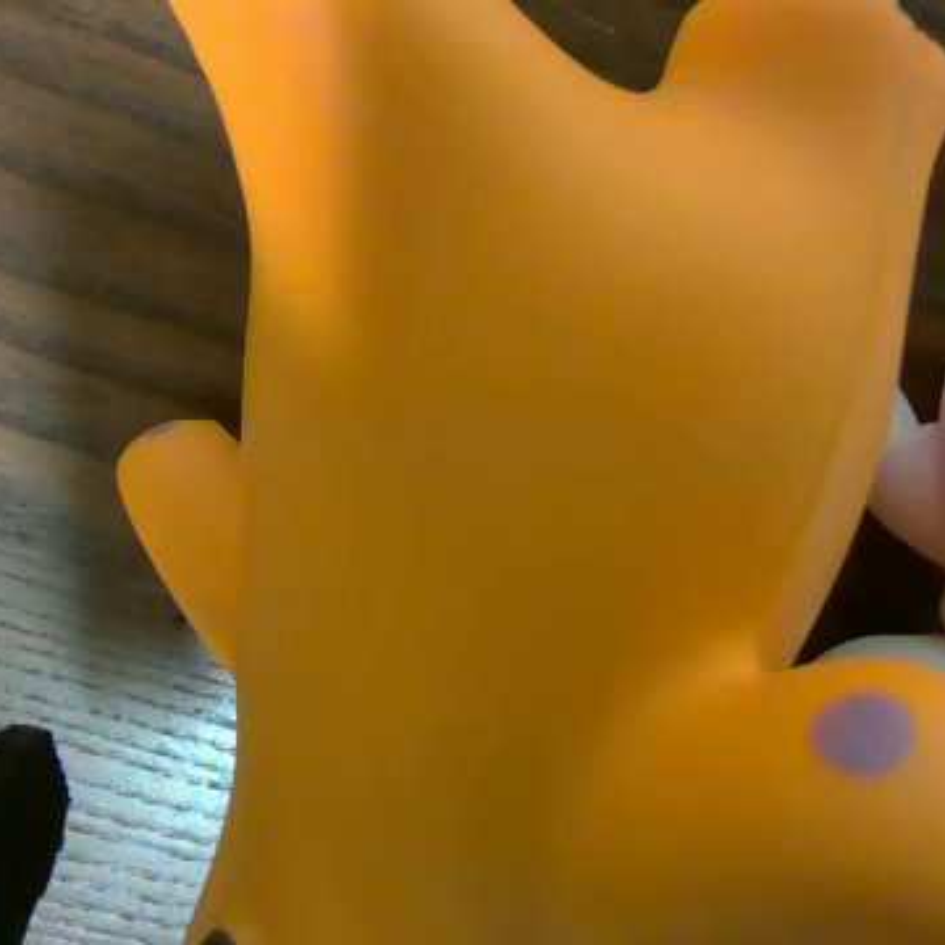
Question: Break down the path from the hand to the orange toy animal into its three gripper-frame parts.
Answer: Right: 5 millimetres, up: 33 millimetres, back: 6 millimetres

